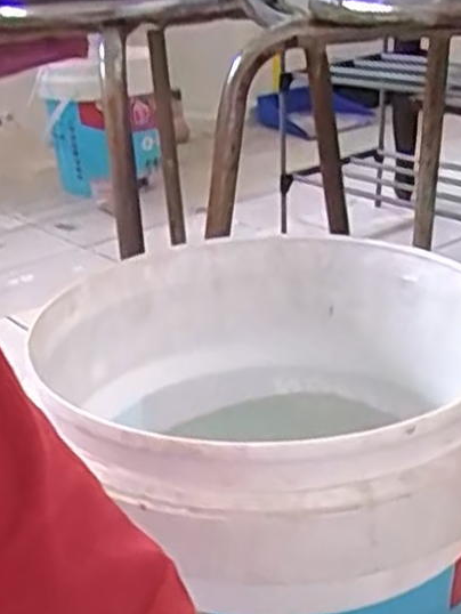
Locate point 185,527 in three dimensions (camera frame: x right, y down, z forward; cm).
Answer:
(-2.1, 10.5, 40.2)

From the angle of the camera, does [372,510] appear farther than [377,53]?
No

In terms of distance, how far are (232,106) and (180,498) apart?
0.52 meters

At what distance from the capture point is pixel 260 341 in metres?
0.68

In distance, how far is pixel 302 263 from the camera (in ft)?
2.14

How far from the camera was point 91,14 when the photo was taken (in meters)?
0.82

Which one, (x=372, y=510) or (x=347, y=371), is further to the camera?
(x=347, y=371)

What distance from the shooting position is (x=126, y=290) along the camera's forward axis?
0.62 metres

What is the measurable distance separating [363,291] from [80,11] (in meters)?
0.41

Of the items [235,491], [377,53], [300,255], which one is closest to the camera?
[235,491]

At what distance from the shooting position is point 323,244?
644mm

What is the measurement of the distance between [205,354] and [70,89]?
55.94 inches

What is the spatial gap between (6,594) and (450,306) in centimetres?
41.2

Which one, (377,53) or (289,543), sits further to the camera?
(377,53)

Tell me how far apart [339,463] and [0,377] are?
0.17 m

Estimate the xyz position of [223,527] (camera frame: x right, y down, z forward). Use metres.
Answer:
(-0.003, 0.104, 0.400)

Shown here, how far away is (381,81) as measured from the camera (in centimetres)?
138.2

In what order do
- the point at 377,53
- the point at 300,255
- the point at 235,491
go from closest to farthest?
the point at 235,491
the point at 300,255
the point at 377,53

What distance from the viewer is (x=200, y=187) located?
268.1cm

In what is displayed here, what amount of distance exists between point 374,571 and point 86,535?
184 mm

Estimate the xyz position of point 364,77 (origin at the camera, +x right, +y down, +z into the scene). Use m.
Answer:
(0.220, -0.375, 1.437)

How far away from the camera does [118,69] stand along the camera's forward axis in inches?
31.82

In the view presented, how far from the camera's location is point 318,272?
0.65 m
